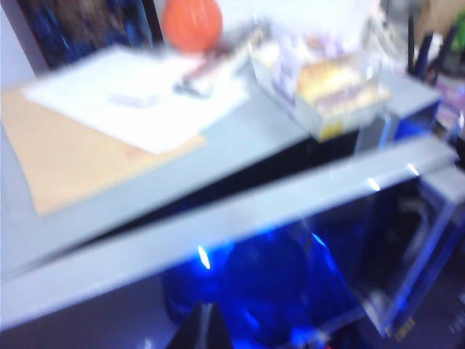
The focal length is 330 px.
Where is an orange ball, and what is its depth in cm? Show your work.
Pixel: (190, 22)
Endpoints: (162, 26), (222, 26)
Size in the image = 222 - 162 = 60 px
Actual size: about 7.5 cm
Distance = focal length * actual size / size in the image = 330 * 7.5 / 60 = 41.2 cm
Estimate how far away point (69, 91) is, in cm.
36.9
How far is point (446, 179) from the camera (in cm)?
27.2
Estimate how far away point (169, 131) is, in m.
0.309
